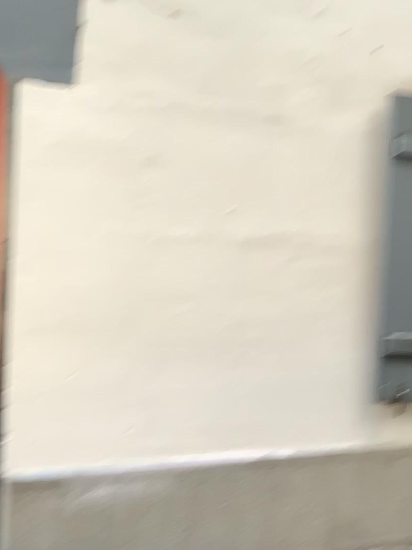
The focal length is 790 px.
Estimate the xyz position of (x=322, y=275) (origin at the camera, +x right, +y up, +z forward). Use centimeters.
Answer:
(45, 0, 306)

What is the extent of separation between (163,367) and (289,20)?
4.52 feet

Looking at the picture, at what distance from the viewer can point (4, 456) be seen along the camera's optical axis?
257cm

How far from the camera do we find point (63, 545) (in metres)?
2.64

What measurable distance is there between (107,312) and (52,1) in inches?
41.8

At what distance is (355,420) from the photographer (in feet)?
10.4

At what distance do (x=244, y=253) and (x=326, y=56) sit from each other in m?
0.83

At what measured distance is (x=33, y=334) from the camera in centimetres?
260

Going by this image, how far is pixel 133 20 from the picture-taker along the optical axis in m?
2.70

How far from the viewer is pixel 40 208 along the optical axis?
2602 mm

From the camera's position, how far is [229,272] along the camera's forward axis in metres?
2.90

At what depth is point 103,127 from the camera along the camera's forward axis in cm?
268

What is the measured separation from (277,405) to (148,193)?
3.08ft

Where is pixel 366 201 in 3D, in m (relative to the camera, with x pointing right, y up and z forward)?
(0.64, 0.29, 3.13)

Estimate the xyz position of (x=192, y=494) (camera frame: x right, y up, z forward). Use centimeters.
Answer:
(-5, -77, 285)

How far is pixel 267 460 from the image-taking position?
297 cm

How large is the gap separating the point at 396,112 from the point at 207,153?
816 millimetres
